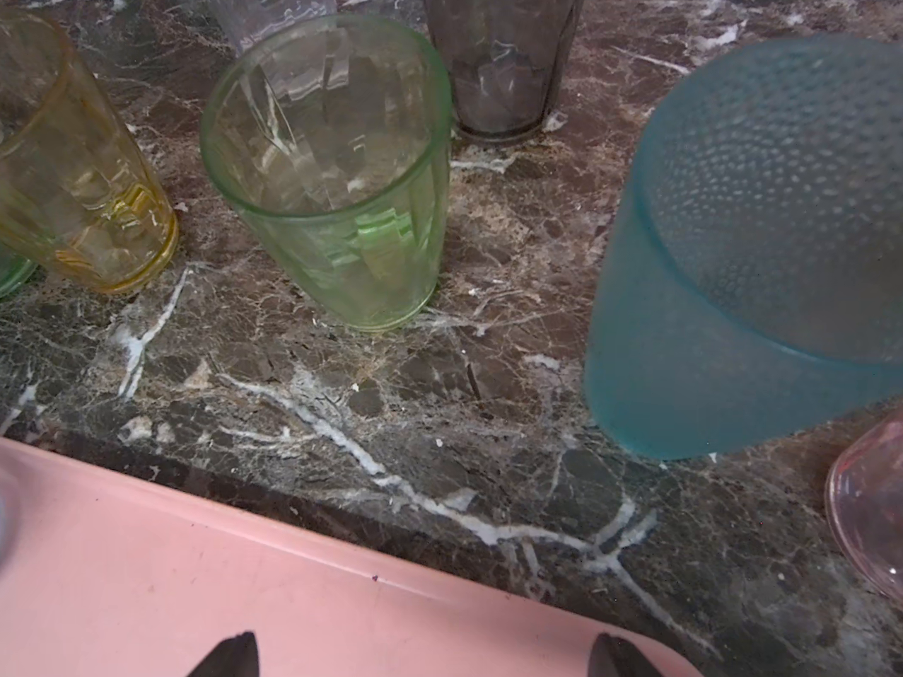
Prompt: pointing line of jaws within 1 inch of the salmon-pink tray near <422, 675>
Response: no

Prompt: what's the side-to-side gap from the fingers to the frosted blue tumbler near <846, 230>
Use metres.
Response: I'd say 0.12 metres right.

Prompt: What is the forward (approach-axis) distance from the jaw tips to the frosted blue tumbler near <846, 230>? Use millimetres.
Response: About 76 millimetres along the axis.

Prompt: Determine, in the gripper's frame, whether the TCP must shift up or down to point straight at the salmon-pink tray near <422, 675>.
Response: The gripper should go down.

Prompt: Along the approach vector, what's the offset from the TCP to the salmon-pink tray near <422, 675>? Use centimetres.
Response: 5 centimetres along the approach axis.

